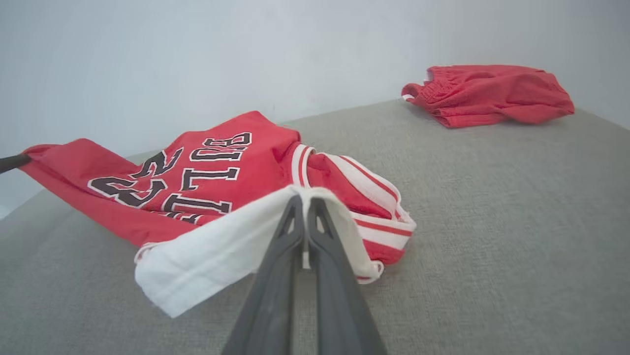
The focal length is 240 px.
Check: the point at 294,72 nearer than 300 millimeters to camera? No.
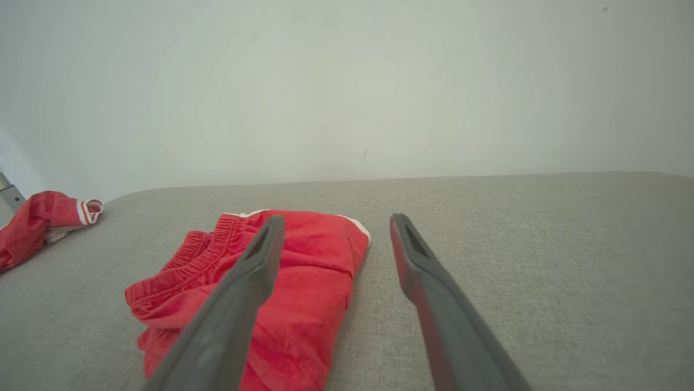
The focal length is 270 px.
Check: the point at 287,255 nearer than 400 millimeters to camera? Yes.
